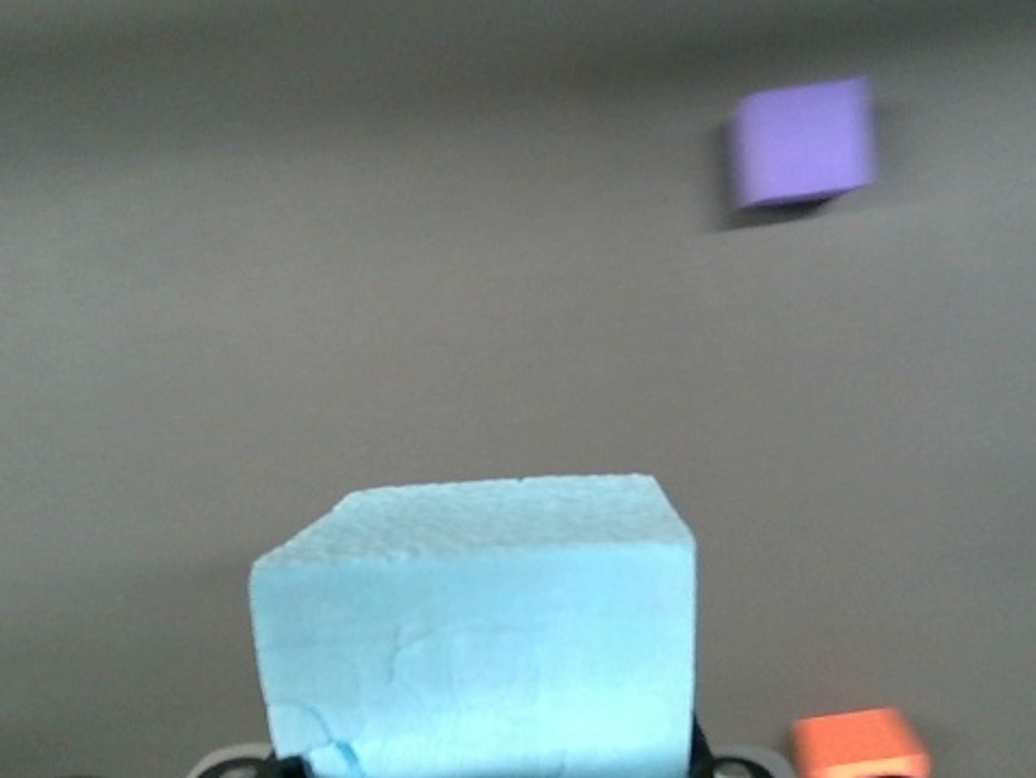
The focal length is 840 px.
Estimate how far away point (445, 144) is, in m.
0.543
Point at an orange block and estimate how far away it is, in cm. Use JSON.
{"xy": [868, 744], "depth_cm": 54.0}
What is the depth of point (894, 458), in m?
0.553
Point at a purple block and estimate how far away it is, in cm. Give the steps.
Pixel: (805, 137)
Opposite edges: (733, 152), (872, 134)
Apparent size = √((872 - 733)² + (152 - 134)²) = 140 px
Actual size ≈ 7.7 cm
Distance = focal length · actual size / apparent size = 840 · 7.7 / 140 = 46.2 cm
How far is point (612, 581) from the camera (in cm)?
11.3
